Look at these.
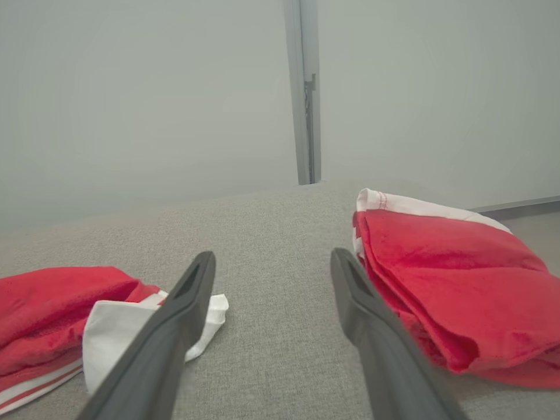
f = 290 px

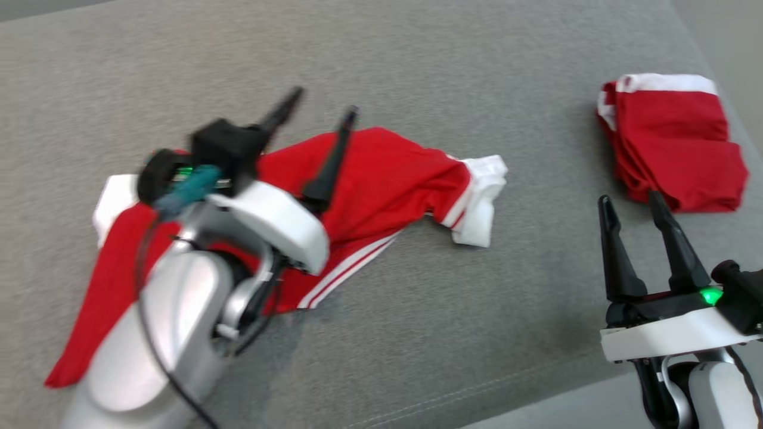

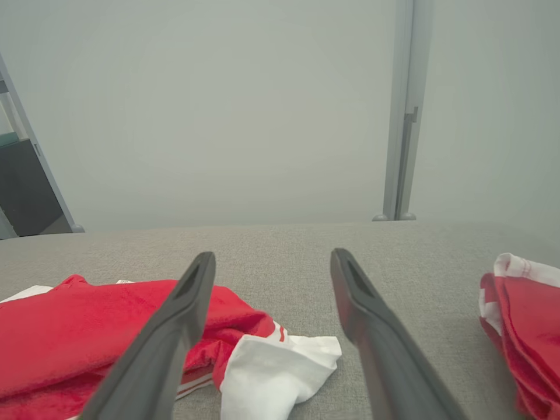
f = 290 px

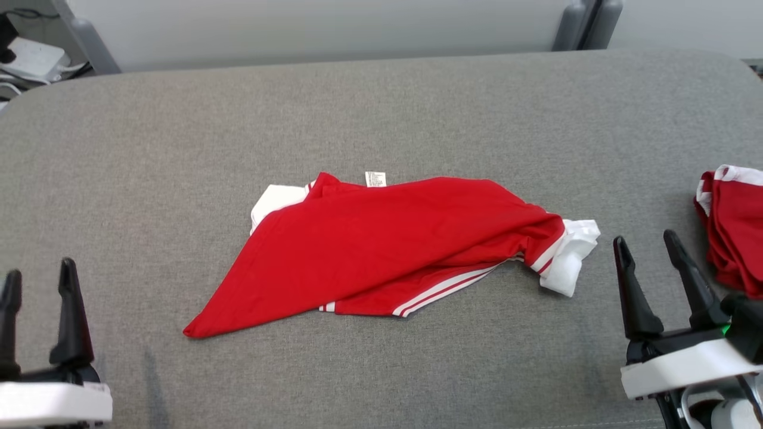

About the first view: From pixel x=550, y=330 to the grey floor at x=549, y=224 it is 112 cm.
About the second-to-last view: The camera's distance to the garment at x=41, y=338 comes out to 24 cm.
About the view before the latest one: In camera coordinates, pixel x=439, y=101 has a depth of 65 cm.
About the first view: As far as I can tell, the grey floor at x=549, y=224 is 97 cm from the camera.
